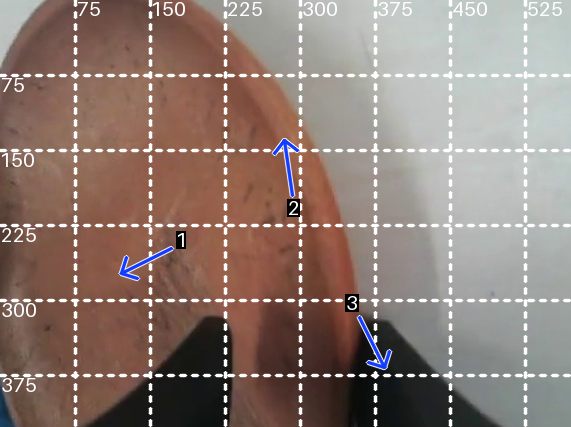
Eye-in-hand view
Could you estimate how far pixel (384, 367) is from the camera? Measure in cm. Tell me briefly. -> Its depth is about 9.7 centimeters.
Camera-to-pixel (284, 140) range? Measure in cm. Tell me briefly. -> I'd say 11.7 centimeters.
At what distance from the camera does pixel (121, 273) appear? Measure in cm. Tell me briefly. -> 16.6 centimeters or so.
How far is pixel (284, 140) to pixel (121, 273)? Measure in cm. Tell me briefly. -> Looks like 7.3 centimeters.
